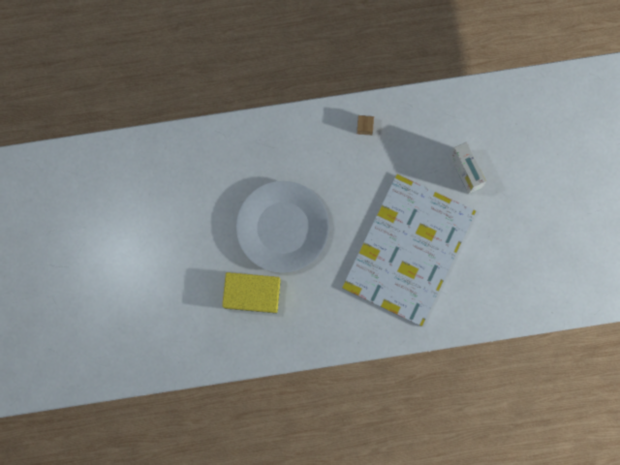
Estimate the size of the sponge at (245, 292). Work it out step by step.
Physical size ≈ 10.1 cm
Endpoints: (224, 290), (278, 295)
Size in pixels = √((278 - 224)² + (295 - 290)²) = 54 px
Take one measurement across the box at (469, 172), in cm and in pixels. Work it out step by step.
Physical size ≈ 9.0 cm
Endpoints: (456, 146), (478, 189)
Size in pixels = √((478 - 456)² + (189 - 146)²) = 48 px
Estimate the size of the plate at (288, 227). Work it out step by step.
Physical size ≈ 17.4 cm
Endpoints: (236, 227), (328, 227)
Size in pixels = 328 - 236 = 92 px
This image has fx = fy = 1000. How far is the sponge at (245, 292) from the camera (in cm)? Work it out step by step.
Depth = focal length · physical size / size in pixels = 1000 · 10.1 / 54 = 187.0 cm
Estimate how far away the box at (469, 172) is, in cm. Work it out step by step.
Depth = focal length · physical size / size in pixels = 1000 · 9.0 / 48 = 187.5 cm
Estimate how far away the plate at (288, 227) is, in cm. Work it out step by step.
Depth = focal length · physical size / size in pixels = 1000 · 17.4 / 92 = 189.1 cm
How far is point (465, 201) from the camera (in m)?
1.917
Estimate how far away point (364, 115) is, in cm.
191.4
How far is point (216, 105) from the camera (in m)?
2.630
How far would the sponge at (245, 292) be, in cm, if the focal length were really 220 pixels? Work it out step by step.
Depth = focal length · physical size / size in pixels = 220 · 10.1 / 54 = 41.1 cm
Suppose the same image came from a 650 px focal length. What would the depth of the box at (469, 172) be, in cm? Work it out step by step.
Depth = focal length · physical size / size in pixels = 650 · 9.0 / 48 = 121.9 cm
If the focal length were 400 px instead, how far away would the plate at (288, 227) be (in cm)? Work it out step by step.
Depth = focal length · physical size / size in pixels = 400 · 17.4 / 92 = 75.7 cm
